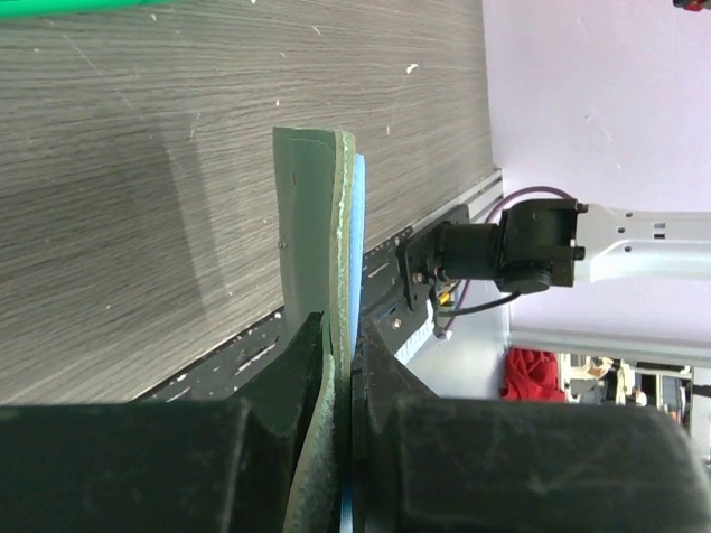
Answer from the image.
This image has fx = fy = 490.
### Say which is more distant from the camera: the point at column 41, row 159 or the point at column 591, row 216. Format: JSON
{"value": "point at column 591, row 216"}

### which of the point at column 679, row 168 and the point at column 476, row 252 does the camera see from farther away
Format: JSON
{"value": "point at column 679, row 168"}

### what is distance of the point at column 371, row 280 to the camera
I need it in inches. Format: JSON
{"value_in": 16.7}

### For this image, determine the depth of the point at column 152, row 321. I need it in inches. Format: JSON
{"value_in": 9.3}

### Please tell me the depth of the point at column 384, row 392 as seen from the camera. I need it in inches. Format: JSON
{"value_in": 3.3}

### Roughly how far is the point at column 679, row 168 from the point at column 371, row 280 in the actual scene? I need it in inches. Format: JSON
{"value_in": 20.4}

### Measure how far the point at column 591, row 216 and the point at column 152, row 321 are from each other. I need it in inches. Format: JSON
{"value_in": 15.3}

